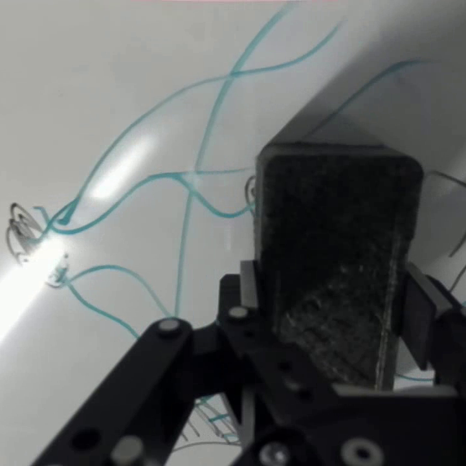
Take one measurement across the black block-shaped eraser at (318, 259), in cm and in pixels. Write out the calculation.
True size ≈ 4.9 cm
Edge pixels: (255, 250), (404, 271)
Size in the image = √((404 − 255)² + (271 − 250)²) = 150 px
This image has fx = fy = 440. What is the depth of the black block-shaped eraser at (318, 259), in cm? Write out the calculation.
Distance = focal length × true size ÷ size in the image = 440 × 4.9 ÷ 150 = 14.4 cm
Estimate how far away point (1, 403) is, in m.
0.217
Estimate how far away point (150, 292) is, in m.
0.188
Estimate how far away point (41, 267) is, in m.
0.184
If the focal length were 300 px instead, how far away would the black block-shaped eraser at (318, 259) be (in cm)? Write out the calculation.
Distance = focal length × true size ÷ size in the image = 300 × 4.9 ÷ 150 = 9.8 cm
